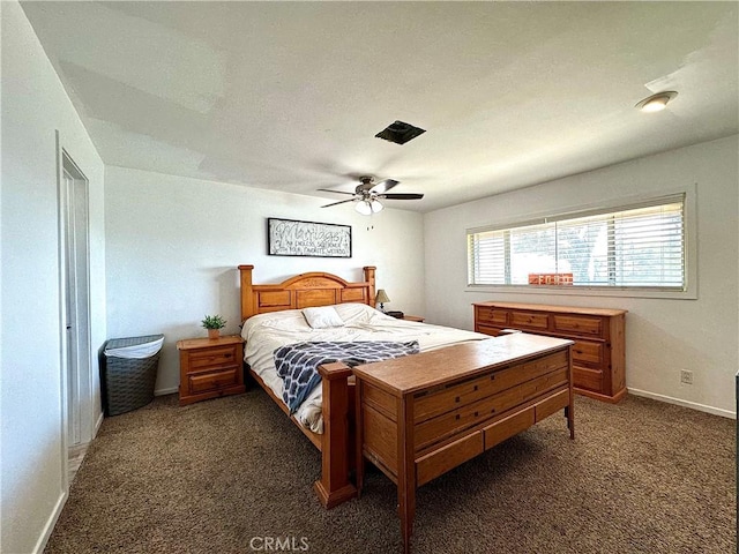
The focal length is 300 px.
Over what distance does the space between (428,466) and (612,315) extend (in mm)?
2619

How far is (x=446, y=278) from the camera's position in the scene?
517 cm

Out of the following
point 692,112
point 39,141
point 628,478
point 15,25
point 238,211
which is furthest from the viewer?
point 238,211

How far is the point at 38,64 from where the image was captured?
1487mm

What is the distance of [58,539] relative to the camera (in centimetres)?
146

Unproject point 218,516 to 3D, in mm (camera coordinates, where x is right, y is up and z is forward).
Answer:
(-809, -1287, 1603)

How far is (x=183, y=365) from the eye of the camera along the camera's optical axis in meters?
3.01

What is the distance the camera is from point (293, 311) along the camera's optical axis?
3760mm

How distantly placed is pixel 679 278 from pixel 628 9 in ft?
8.89

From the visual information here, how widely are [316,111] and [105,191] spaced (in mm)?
2567

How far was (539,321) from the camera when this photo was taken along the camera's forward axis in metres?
3.46

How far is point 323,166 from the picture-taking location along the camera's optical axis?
10.2 feet

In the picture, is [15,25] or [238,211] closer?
[15,25]

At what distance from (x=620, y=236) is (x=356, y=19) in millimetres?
3468

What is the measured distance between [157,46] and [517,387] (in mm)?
2804

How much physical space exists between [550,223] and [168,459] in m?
4.57

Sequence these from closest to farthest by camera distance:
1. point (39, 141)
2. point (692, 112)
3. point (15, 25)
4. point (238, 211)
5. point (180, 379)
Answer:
point (15, 25) < point (39, 141) < point (692, 112) < point (180, 379) < point (238, 211)

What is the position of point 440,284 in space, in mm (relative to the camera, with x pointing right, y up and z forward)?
(1256, -133, 5277)

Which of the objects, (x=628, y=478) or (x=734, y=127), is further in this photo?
(x=734, y=127)

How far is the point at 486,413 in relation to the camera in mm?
1755

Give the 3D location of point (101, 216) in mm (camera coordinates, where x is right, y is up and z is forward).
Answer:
(-2604, 588, 2895)

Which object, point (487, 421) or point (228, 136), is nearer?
point (487, 421)

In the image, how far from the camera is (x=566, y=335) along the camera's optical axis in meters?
3.24
